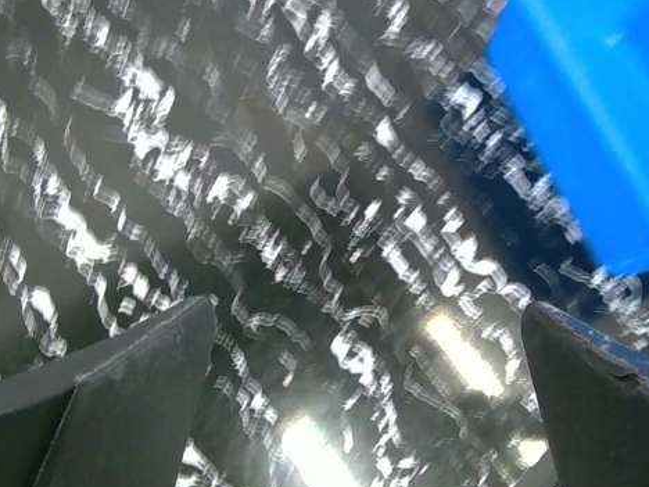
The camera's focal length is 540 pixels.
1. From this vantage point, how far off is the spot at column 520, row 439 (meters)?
0.490 m
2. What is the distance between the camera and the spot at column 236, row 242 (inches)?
20.2 in
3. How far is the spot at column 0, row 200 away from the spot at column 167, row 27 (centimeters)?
24.9 cm
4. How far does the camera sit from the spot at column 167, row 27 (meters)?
0.596 m
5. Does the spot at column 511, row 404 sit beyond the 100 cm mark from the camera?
no
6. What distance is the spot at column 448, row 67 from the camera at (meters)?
0.658 m
